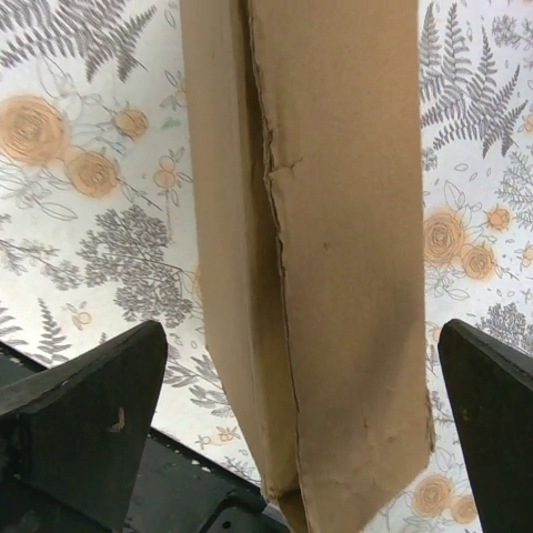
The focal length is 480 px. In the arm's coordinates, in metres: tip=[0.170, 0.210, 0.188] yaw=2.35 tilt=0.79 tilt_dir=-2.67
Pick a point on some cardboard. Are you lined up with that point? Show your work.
Cardboard: at (301, 67)
Going straight down, the gripper lands at: (301, 331)
Offset right in the image ≈ -0.003 m
Offset up in the image ≈ 0.075 m
Image right, in the arm's axes = (cos(yaw), sin(yaw)) = (cos(2.35), sin(2.35)) = (-0.703, 0.711)
Image up, in the arm's axes = (-sin(yaw), cos(yaw)) = (-0.711, -0.703)
Move = offset right × image right + offset up × image up = -0.003 × (-0.703, 0.711) + 0.075 × (-0.711, -0.703) = (-0.051, -0.055) m
Target = tip + move = (0.170, 0.210) + (-0.051, -0.055) = (0.119, 0.155) m
Distance to move = √((-0.051)² + (-0.055)²) = 0.075 m
Lined up (within 0.02 m)? 0.075 ≥ 0.02, so no
